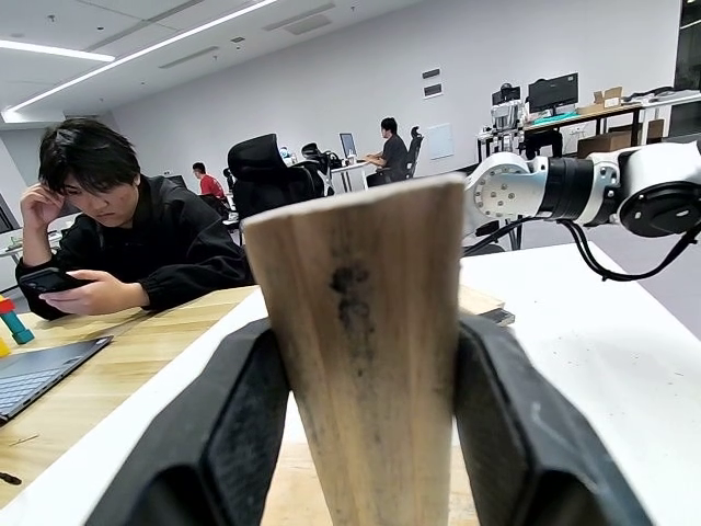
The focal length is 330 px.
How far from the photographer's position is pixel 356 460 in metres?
0.087

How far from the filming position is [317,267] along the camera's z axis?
0.066m

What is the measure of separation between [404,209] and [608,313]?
44.0cm

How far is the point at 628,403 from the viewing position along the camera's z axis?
0.281 m

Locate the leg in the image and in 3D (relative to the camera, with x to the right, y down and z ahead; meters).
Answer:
(362, 351), at (0.000, 0.014, 0.072)

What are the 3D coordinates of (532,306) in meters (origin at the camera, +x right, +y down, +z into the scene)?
(0.225, 0.024, 0.435)

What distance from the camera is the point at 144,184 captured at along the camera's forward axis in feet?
2.675

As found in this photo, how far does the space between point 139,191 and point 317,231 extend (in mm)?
934

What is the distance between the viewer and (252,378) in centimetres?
6.7

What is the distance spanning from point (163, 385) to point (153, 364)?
0.075 meters

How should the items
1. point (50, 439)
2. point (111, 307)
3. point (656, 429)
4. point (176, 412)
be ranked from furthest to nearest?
point (111, 307)
point (50, 439)
point (656, 429)
point (176, 412)

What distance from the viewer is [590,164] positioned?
0.984ft

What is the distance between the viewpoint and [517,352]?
0.067 metres

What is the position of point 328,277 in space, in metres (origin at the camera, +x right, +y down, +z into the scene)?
(-0.007, -0.002, 0.067)

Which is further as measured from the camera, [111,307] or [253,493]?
[111,307]

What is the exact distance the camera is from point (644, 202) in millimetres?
271

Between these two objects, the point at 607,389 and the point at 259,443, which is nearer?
the point at 259,443
